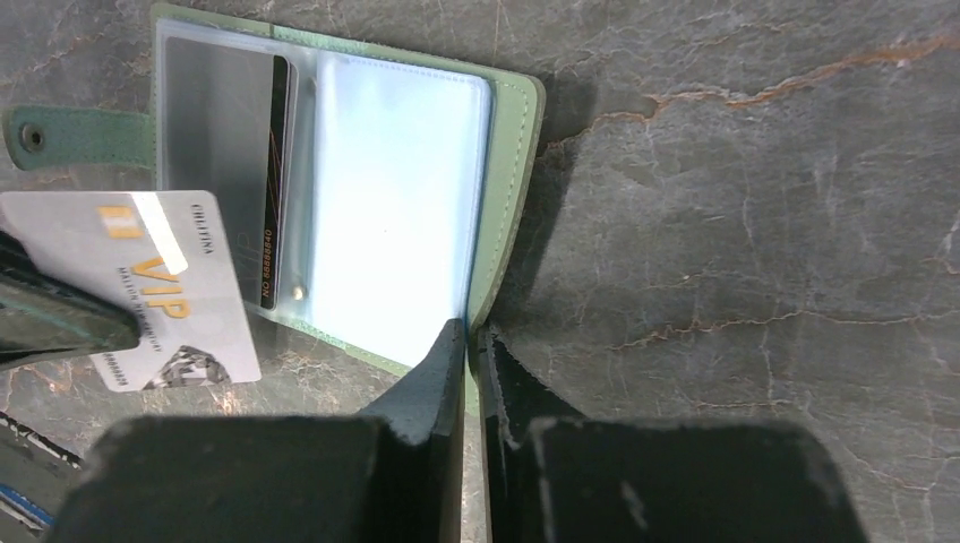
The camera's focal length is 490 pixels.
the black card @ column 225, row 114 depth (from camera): 6.4 inches.
